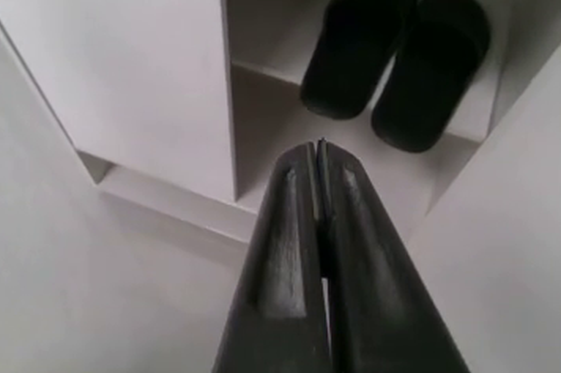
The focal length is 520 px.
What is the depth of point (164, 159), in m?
0.76
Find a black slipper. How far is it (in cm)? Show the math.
Location: (371, 7)
Edges: (324, 21), (391, 54)
Size in pixels = sqrt((391 - 324)**2 + (54 - 21)**2) = 75 px
Actual size ~ 8.8 cm
Distance from the camera = focal length * actual size / size in pixels = 520 * 8.8 / 75 = 61.0 cm
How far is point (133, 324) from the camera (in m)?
0.89
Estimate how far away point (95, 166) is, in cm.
91.4
